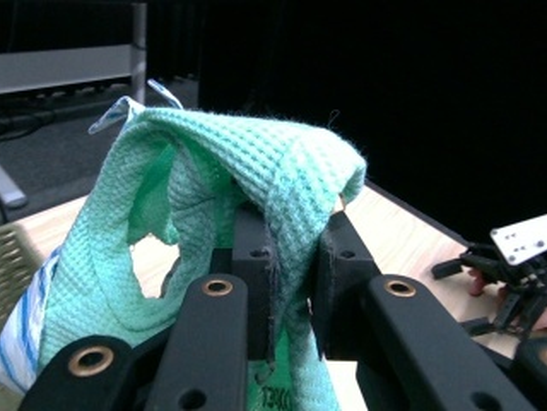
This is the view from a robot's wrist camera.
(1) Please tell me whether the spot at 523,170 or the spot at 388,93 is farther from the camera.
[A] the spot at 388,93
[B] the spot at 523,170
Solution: A
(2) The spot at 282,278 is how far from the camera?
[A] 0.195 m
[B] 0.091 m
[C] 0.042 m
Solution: B
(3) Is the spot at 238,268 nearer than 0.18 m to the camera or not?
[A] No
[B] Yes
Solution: B
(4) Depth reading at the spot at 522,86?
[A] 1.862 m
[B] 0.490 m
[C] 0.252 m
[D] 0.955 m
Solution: D
